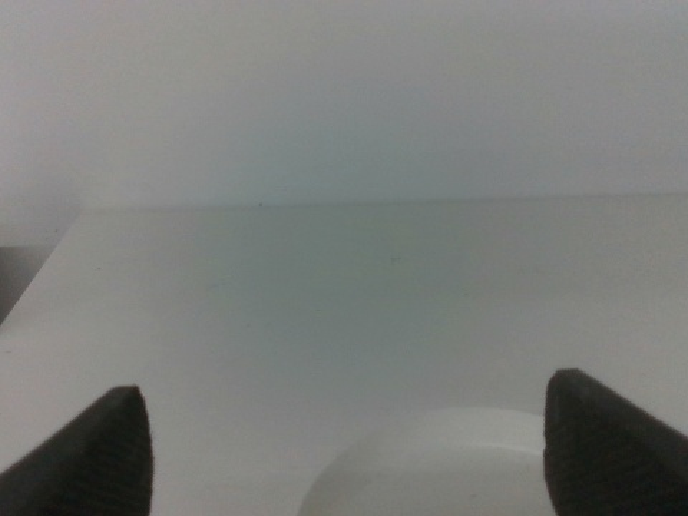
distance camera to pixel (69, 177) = 63.3 centimetres
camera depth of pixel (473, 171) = 64.7 centimetres
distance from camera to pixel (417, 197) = 65.8 centimetres
